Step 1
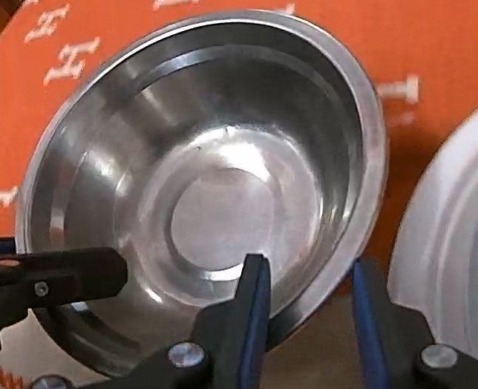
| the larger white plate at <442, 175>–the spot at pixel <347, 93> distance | 2.3 inches |
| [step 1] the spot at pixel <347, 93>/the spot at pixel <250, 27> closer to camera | the spot at pixel <347, 93> |
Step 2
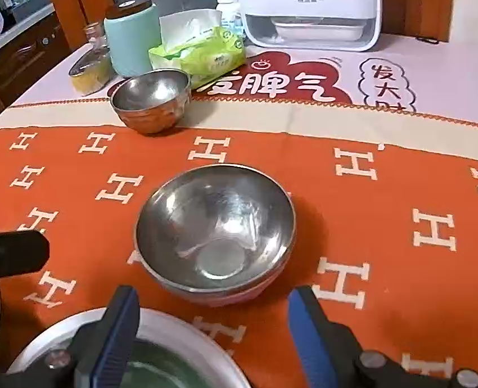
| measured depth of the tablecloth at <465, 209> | 12.1 inches |
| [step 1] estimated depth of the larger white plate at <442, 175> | 6.9 inches |
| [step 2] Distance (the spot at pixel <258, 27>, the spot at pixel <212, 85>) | 6.6 inches |
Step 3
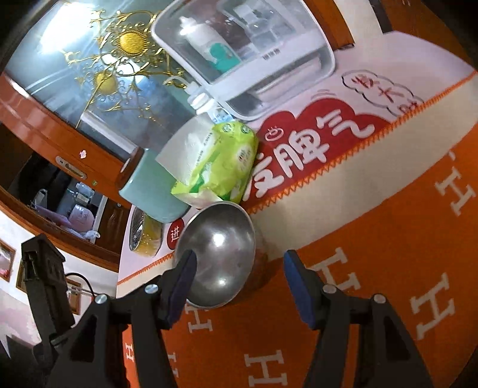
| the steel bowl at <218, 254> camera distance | 7.8 inches |
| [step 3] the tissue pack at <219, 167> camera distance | 9.1 inches |
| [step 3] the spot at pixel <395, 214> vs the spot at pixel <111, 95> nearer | the spot at pixel <395, 214> |
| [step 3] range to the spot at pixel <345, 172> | 7.1 inches |
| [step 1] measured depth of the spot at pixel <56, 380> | 3.1 inches |
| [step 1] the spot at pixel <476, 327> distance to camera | 5.5 inches |
